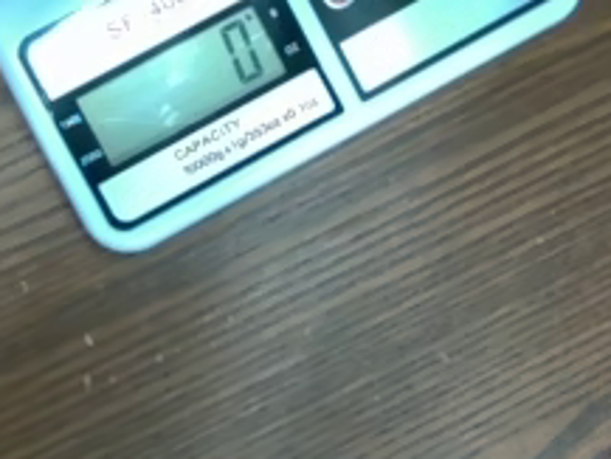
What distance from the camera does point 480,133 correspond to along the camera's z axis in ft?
0.867

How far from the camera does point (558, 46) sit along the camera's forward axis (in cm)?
26.8

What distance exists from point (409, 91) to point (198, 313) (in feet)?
0.271

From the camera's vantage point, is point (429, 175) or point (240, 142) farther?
point (429, 175)

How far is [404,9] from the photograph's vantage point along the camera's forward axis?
24.2 centimetres

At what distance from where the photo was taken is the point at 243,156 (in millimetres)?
237

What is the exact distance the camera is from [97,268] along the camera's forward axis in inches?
9.71

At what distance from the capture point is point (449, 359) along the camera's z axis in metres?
0.264

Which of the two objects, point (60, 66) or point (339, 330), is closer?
point (60, 66)

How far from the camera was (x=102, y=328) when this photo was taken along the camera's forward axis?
24.7 cm

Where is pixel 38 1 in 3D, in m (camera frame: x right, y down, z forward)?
(-0.067, -0.057, 0.221)

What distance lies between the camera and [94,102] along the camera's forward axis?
0.227 metres

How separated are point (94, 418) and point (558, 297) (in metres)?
0.133

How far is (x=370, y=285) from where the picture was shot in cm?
26.0

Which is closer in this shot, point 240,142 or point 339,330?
point 240,142

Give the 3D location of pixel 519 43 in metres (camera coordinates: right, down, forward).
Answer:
(0.060, -0.053, 0.266)

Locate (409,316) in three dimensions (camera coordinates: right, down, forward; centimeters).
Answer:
(2.8, 2.4, 26.2)

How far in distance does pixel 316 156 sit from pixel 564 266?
7.7 cm

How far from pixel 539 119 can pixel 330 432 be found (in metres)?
0.105

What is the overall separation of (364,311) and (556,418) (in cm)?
6.1

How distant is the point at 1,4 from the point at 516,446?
18.3 centimetres
